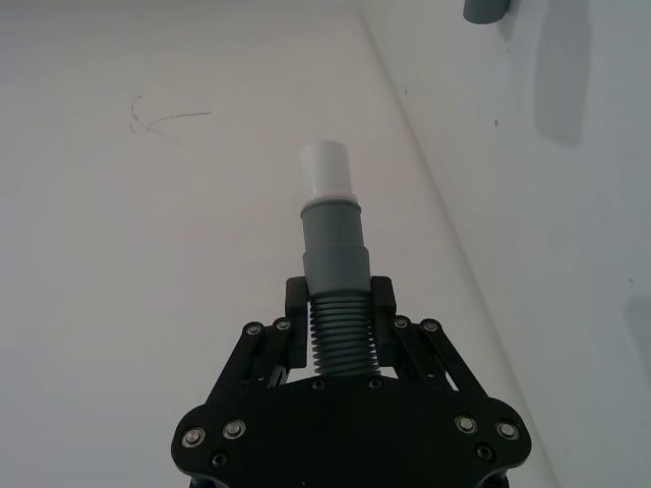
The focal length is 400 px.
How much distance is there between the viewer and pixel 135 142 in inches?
21.00

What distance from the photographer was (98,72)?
572mm

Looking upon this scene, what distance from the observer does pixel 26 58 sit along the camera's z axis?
1.908 feet

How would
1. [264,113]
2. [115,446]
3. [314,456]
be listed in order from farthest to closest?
1. [264,113]
2. [115,446]
3. [314,456]

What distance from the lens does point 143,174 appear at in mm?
518

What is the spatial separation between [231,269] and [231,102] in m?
0.253

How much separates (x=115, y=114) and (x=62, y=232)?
17.9 centimetres

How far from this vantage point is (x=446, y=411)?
0.335 ft

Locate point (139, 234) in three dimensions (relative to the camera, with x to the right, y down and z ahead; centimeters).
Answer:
(-22.6, -1.4, 48.8)

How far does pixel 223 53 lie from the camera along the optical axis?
1.947 feet

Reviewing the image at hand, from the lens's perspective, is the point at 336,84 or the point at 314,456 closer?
the point at 314,456

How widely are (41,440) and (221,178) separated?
35.1 centimetres

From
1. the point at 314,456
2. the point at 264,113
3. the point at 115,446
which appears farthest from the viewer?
the point at 264,113

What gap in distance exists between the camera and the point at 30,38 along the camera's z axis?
1.957 ft

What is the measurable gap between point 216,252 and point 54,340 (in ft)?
0.663

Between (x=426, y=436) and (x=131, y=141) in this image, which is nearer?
(x=426, y=436)

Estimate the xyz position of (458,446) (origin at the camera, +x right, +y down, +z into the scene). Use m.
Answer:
(0.031, 0.047, 0.093)

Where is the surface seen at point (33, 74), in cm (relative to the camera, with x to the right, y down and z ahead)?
(-42.0, -24.7, 57.2)

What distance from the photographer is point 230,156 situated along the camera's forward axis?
0.538 m

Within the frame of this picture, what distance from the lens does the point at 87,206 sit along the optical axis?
498mm

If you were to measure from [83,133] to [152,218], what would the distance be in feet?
0.541

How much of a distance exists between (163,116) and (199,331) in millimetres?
304
